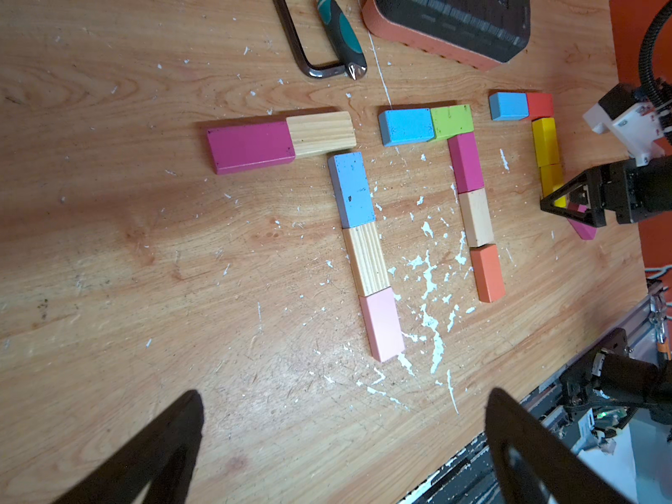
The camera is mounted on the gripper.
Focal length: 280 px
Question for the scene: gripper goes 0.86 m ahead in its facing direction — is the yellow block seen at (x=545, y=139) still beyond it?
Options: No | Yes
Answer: No
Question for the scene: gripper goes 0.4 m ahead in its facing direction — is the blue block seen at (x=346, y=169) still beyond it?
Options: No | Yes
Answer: No
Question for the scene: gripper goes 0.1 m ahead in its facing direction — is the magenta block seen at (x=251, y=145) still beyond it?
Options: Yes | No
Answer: Yes
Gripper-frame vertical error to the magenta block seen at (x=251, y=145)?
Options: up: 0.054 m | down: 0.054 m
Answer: up: 0.054 m
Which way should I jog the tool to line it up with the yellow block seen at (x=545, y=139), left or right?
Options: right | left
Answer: right
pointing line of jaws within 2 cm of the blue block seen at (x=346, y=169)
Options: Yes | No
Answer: No
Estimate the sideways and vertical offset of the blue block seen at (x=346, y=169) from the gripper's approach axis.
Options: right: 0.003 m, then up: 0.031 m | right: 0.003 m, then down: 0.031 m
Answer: right: 0.003 m, then up: 0.031 m
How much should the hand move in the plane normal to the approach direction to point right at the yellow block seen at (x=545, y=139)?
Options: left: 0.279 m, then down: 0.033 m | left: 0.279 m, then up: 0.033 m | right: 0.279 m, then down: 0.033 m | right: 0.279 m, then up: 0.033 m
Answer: right: 0.279 m, then up: 0.033 m
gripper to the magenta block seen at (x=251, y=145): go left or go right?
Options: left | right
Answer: left
